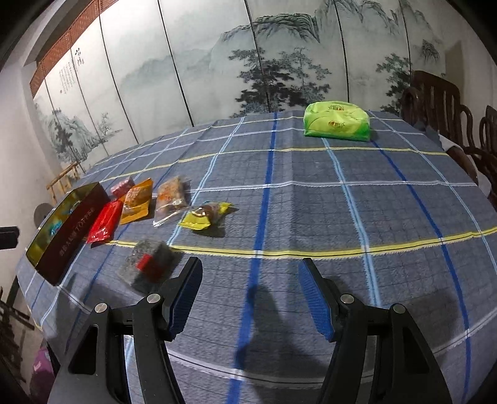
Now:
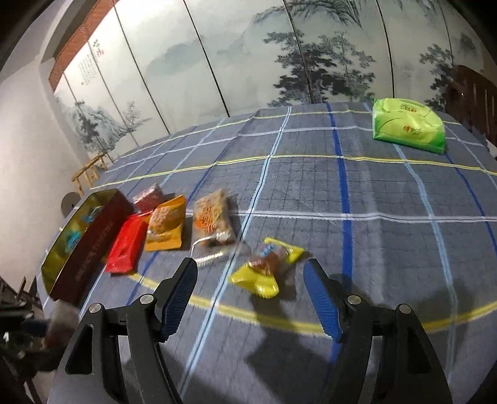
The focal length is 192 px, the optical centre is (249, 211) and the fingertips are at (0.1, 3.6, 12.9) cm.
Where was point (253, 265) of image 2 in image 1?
[194, 212]
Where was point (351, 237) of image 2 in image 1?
[268, 197]
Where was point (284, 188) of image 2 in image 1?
[225, 173]
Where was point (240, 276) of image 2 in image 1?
[186, 221]
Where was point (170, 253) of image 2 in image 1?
[139, 222]
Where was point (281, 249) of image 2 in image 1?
[215, 205]
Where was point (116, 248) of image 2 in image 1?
[96, 225]
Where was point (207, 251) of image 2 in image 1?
[166, 214]
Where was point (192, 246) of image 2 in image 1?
[155, 213]
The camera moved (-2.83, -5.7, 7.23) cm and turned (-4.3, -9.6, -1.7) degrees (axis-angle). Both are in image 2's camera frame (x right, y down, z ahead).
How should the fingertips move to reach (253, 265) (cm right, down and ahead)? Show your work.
In image 1: (194, 212)
Lens distortion: small
Without the rotation = (194, 212) rotated by (4.3, 9.6, 1.7) degrees = (228, 197)
Parallax in y = 197 − 265 = -68 px
Pixels from centre = 197 − 211 = -14 px
Depth = (focal length × move down − pixels from centre × move ahead) / parallax = (192 × (-5.7) − (-14) × 7.23) / (-68) = (-1094.4 − (-101.22)) / (-68) = -993.18 / (-68) = 14.6 cm
Right of the camera = (x − centre x) × depth / focal length = (253 − 249) × 14.6 / 192 = 0.3 cm
Down from the camera = (y − centre y) × depth / focal length = (265 − 211) × 14.6 / 192 = 4.1 cm
Offset = (right, down, depth) − fingertips = (0.3, 4.1, 14.6) − (0.1, 3.6, 12.9) = (0.2, 0.5, 1.7) cm
Between the fingers? maybe
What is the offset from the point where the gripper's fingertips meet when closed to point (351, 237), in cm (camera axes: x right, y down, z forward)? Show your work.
In image 1: (268, 197)
Lens distortion: significant, but it mostly cancels in the depth
Without the rotation = (268, 197) rotated by (4.3, 9.6, 1.7) degrees = (302, 183)
Parallax in y = 183 − 237 = -54 px
Pixels from centre = 183 − 211 = -28 px
Depth = (focal length × move down − pixels from centre × move ahead) / parallax = (192 × (-5.7) − (-28) × 7.23) / (-54) = (-1094.4 − (-202.44)) / (-54) = -891.96 / (-54) = 16.5 cm
Right of the camera ≈ 9.9 cm
Down from the camera ≈ 2.5 cm
Offset = (right, down, depth) − fingertips = (9.9, 2.5, 16.5) − (0.1, 3.6, 12.9) = (9.8, -1.1, 3.6) cm
Between the fingers? no
